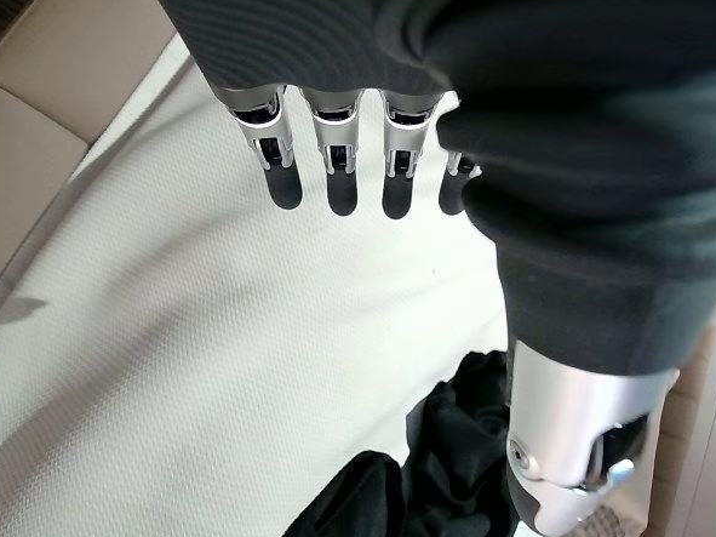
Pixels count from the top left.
the spot at (372,428) observed depth	315 millimeters.
d(the spot at (311,327), the spot at (372,428))	114 millimeters.
the spot at (227,314) depth value	247 millimeters.
distance camera to the spot at (625,363)	58 millimeters.
the spot at (273,532) depth	259 millimeters.
depth of the spot at (311,327)	268 millimeters.
depth at the spot at (624,455)	69 millimeters.
